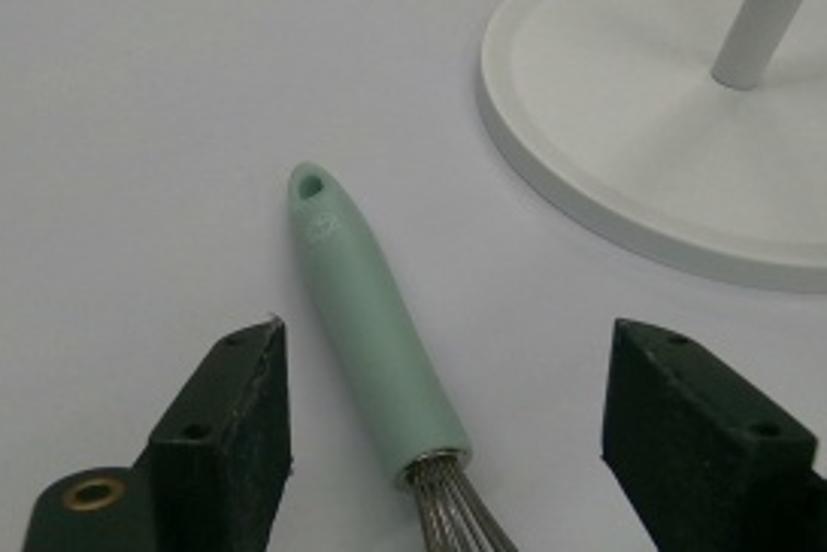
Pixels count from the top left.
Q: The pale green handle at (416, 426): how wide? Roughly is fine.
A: 2 cm
